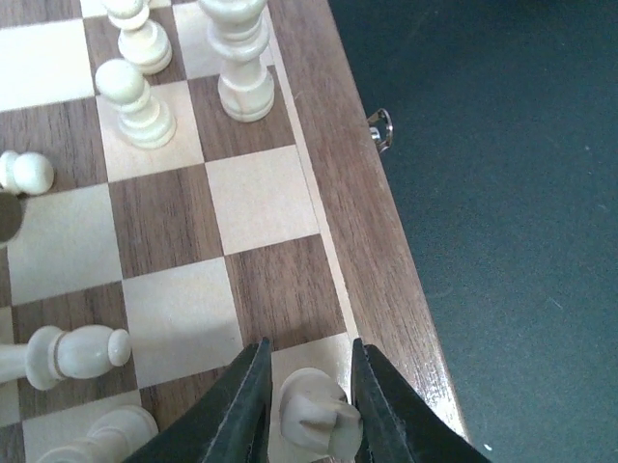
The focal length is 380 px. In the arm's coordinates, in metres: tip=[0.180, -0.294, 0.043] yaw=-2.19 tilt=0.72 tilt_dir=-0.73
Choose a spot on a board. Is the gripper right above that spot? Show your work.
Board: pixel (185, 245)
Spot straight below the gripper: (312, 364)
Gap right in the picture ≈ -0.037 m
Gap up in the picture ≈ 0.033 m
Picture right, in the arm's axes = (cos(yaw), sin(yaw)) = (cos(-2.19), sin(-2.19)) = (-0.580, -0.814)
Picture up, in the arm's axes = (-sin(yaw), cos(yaw)) = (0.814, -0.580)
Move = gap right × picture right + gap up × picture up = -0.037 × (-0.580, -0.814) + 0.033 × (0.814, -0.580) = (0.048, 0.011) m
New position = tip + move = (0.180, -0.294) + (0.048, 0.011) = (0.228, -0.283) m
Length of the move = √(0.048² + 0.011²) = 0.049 m
Lined up (within 0.02 m)? 0.049 ≥ 0.02, so no
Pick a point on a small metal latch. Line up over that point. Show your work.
Small metal latch: pixel (380, 118)
Spot straight below the gripper: (312, 364)
Gap right in the picture ≈ 0.024 m
Gap up in the picture ≈ 0.080 m
Picture right, in the arm's axes = (cos(yaw), sin(yaw)) = (cos(-2.19), sin(-2.19)) = (-0.580, -0.814)
Picture up, in the arm's axes = (-sin(yaw), cos(yaw)) = (0.814, -0.580)
Move = gap right × picture right + gap up × picture up = 0.024 × (-0.580, -0.814) + 0.080 × (0.814, -0.580) = (0.051, -0.066) m
New position = tip + move = (0.180, -0.294) + (0.051, -0.066) = (0.231, -0.360) m
Length of the move = √(0.051² + (-0.066)²) = 0.083 m
Lined up before moving (within 0.02 m)? 0.083 ≥ 0.02, so no
